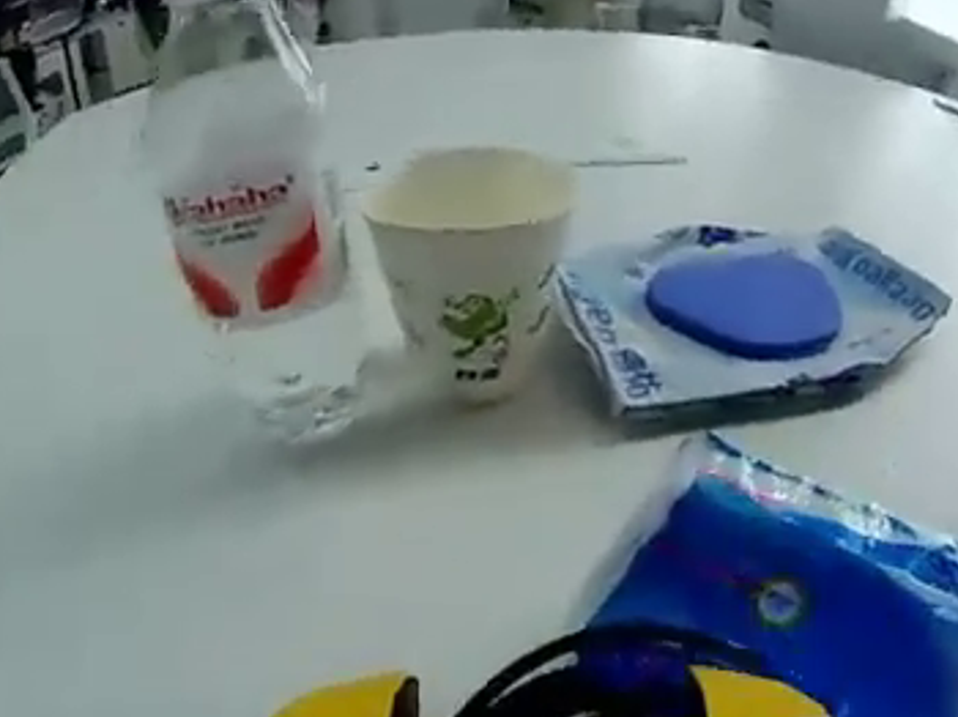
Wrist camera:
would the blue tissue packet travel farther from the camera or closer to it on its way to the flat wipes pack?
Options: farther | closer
farther
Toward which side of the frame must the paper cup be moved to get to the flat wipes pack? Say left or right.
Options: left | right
right
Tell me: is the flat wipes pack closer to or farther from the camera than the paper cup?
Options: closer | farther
farther
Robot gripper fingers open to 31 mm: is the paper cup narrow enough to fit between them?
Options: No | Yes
No
